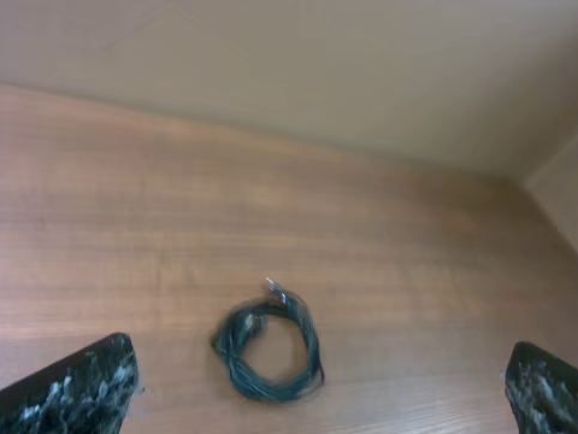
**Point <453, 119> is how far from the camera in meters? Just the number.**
0.816

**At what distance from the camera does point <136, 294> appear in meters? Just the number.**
0.449

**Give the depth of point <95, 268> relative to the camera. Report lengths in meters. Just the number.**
0.454

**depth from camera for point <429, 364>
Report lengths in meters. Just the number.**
0.518

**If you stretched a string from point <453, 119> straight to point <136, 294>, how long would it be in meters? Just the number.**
0.706

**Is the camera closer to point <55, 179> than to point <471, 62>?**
yes

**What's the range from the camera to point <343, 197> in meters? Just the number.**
0.698

